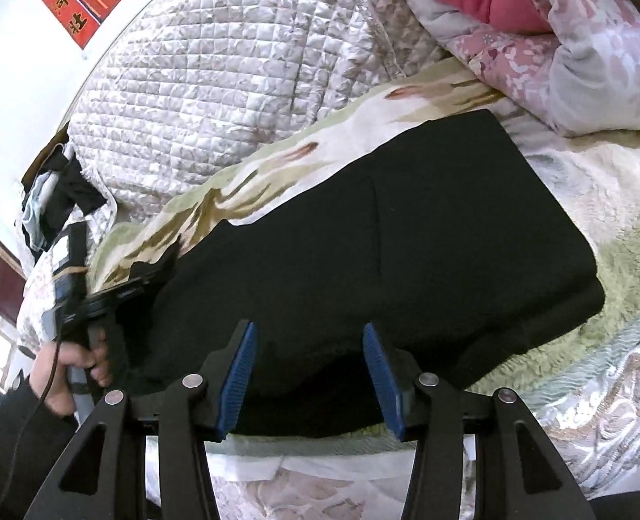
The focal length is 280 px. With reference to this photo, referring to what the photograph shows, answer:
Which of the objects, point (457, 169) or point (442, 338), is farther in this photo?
point (457, 169)

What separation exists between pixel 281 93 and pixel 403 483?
540 mm

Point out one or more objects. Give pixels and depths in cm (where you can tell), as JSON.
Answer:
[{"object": "pink floral comforter", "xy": [578, 48]}, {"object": "fuzzy cream blanket", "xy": [614, 209]}, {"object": "quilted white bedspread", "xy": [221, 83], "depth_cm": 43.5}, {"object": "pants", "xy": [400, 244], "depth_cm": 14.5}]

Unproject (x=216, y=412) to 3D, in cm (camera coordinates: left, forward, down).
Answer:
(2.8, 6.4, 4.3)

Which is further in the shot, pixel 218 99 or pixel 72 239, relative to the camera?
pixel 218 99

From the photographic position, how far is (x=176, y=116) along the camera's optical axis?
1.576ft

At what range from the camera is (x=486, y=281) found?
109 mm

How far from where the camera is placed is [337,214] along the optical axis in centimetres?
19.1

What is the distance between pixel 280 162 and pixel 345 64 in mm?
228

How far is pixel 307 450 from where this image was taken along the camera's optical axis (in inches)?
5.38

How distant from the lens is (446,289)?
11.8cm

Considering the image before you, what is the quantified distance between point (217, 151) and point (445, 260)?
20.56 inches

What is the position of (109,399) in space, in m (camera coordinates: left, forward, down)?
(0.064, 0.058, 0.044)

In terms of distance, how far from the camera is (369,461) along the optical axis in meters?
0.120

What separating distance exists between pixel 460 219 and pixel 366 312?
69 mm

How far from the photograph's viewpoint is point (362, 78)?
0.414 m

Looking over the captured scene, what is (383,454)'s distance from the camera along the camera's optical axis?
0.119 meters
